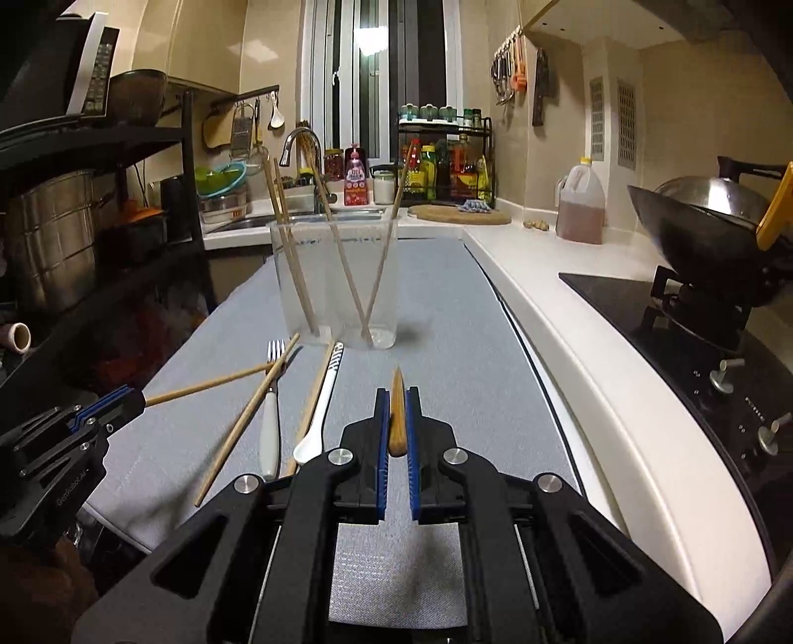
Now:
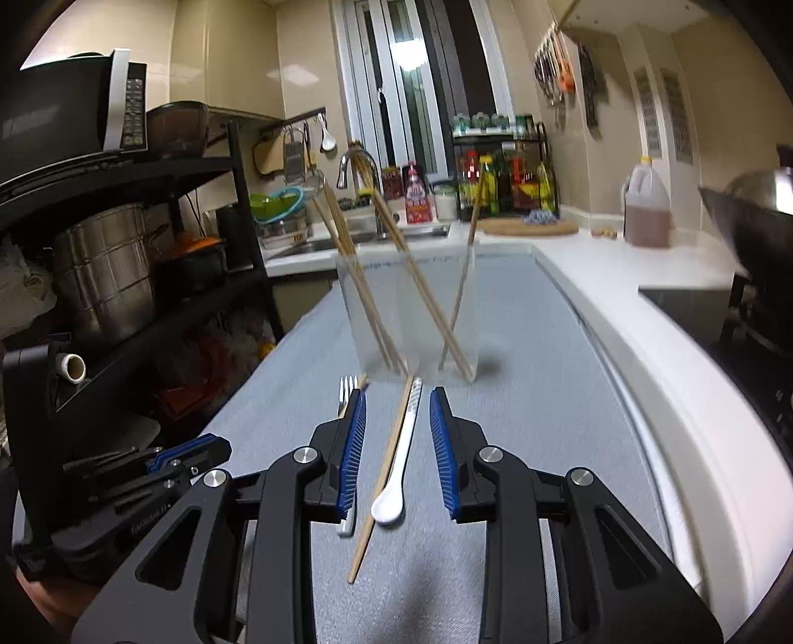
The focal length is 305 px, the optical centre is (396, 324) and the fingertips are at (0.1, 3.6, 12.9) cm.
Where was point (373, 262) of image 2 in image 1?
[307, 239]
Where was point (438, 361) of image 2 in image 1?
[359, 327]
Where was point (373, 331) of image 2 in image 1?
[299, 298]
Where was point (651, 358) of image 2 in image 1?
[571, 342]
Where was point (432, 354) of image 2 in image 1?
[354, 322]
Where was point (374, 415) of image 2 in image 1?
[297, 371]
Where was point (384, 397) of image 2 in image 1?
[307, 356]
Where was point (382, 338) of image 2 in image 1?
[308, 304]
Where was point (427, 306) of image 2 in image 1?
[347, 276]
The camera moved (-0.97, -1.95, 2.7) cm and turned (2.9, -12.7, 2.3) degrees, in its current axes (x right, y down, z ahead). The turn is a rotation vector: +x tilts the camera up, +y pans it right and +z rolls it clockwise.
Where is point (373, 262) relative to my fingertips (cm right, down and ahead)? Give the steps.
Same point in image 1: (307, 239)
Lens distortion: small
Without the rotation = (307, 239) rotated by (-2.9, 12.7, -2.3) degrees = (375, 261)
Parallax in x = 375 - 373 = 2 px, too small to triangulate
Estimated depth: about 29.6 cm
Right of the camera = (x - centre x) * depth / focal length = (373 - 396) * 29.6 / 305 = -2.2 cm
Down from the camera = (y - centre y) * depth / focal length = (262 - 324) * 29.6 / 305 = -6.0 cm
From the fingertips = (right, down, depth) - fingertips = (-2.2, -6.0, 29.6) - (0.1, 3.6, 12.9) = (-2.3, -9.6, 16.7) cm
Between the fingers? no
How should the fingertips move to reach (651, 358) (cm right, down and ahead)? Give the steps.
Same point in image 1: (571, 342)
Lens distortion: too large to triangulate
Estimated depth: about 21.6 cm
Right of the camera: about 24.8 cm
Down from the camera: about 3.4 cm
From the fingertips = (right, down, depth) - fingertips = (24.8, 3.4, 21.6) - (0.1, 3.6, 12.9) = (24.7, -0.2, 8.7) cm
Between the fingers? no
